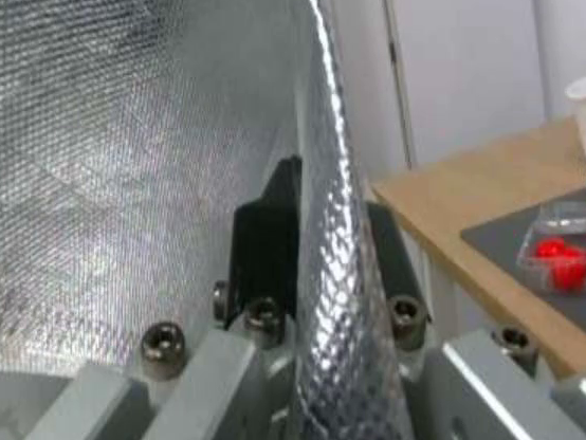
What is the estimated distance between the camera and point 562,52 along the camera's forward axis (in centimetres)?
134.7

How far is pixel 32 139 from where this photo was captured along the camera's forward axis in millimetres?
171

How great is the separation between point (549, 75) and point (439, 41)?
0.32m

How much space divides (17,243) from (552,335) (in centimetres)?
43.3

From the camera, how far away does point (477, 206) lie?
76.3 cm

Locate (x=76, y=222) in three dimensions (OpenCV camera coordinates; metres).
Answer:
(-0.077, 0.001, 0.179)

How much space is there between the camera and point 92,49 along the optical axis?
16.9 centimetres

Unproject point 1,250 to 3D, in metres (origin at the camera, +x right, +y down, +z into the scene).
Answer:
(-0.102, 0.008, 0.174)

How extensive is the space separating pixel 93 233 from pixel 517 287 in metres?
0.47

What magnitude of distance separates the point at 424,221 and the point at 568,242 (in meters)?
0.22

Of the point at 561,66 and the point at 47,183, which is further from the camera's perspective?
the point at 561,66

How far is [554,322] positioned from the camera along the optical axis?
0.47m

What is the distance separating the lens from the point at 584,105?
714mm

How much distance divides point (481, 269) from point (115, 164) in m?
0.50

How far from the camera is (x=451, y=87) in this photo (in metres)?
1.38

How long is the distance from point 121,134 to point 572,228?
0.56 m

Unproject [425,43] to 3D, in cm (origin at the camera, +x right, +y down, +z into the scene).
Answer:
(34.8, -34.7, 135.1)

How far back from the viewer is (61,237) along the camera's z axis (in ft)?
0.59

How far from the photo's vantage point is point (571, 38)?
1301mm
